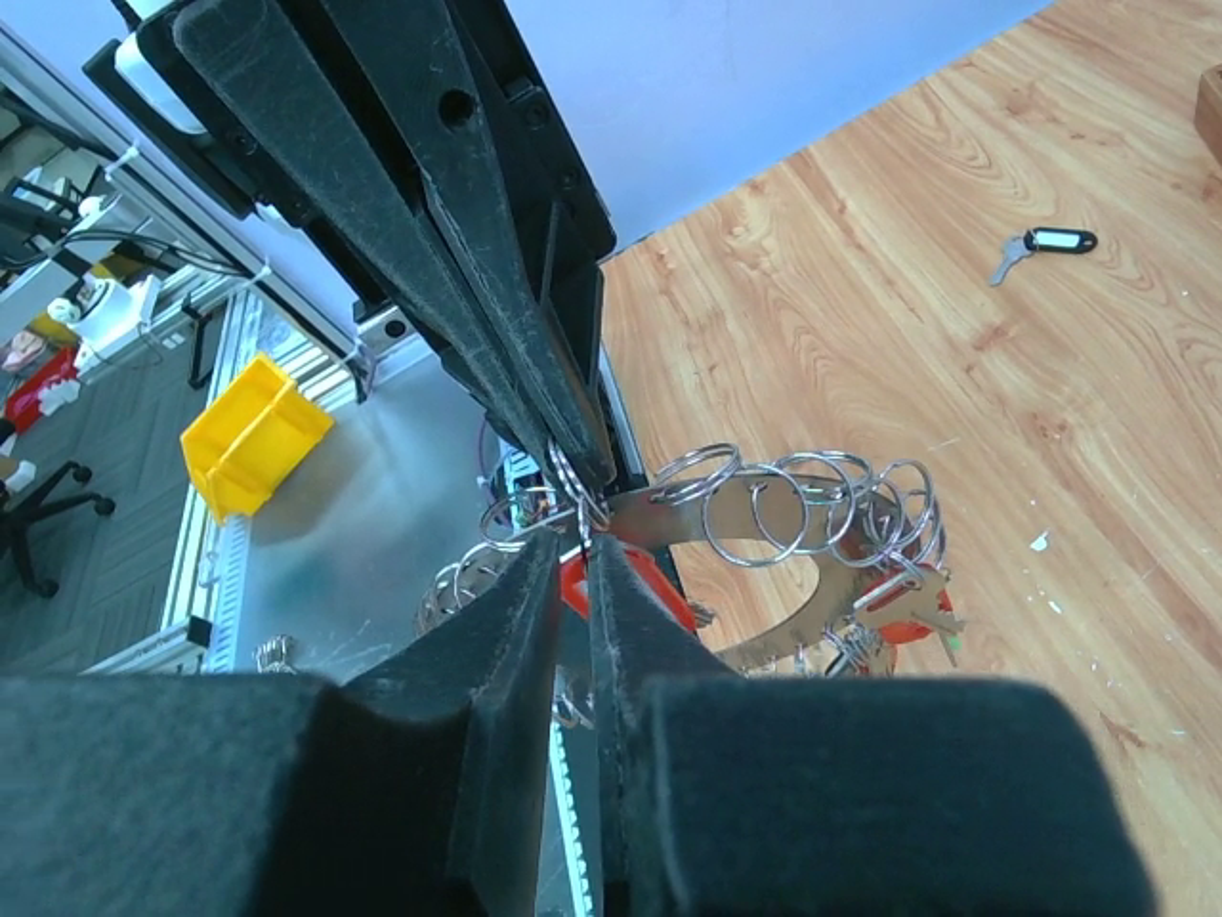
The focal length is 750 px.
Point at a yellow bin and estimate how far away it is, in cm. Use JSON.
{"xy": [260, 428], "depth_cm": 81.6}
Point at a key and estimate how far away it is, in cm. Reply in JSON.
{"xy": [1016, 249], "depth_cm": 57.6}
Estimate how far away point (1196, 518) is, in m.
0.424
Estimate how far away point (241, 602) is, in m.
0.790
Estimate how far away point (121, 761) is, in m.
0.031
